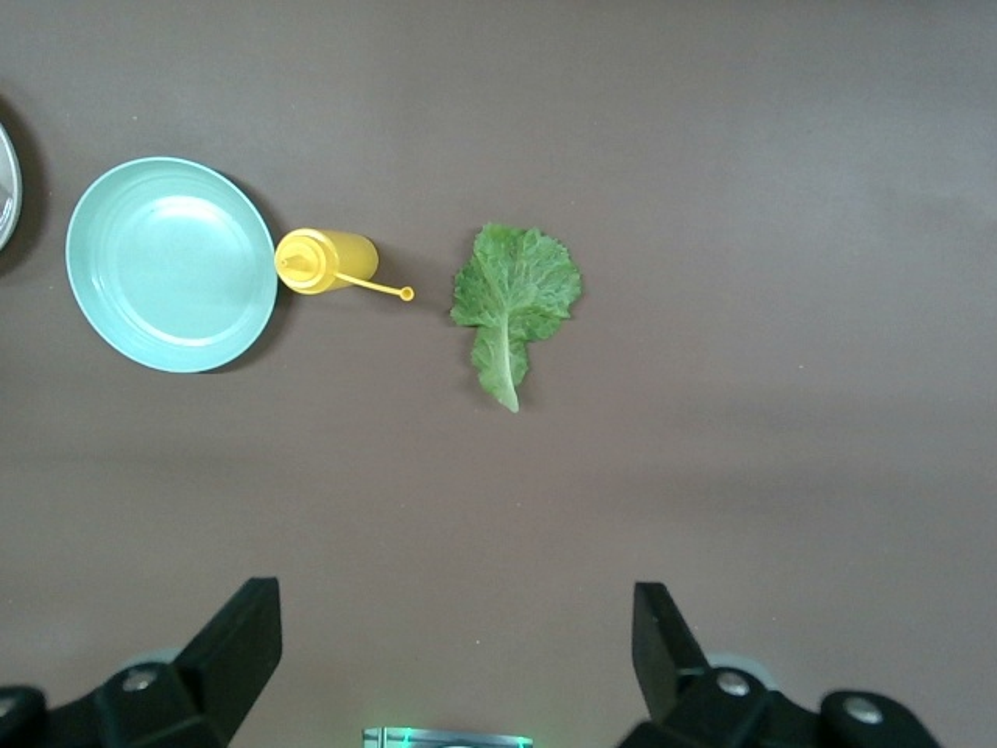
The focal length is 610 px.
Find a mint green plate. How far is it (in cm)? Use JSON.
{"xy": [172, 271], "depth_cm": 57.8}
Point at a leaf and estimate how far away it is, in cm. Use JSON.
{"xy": [517, 287], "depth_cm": 56.5}
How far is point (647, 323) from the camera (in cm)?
58.6
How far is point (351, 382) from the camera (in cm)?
60.4
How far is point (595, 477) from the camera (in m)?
0.62
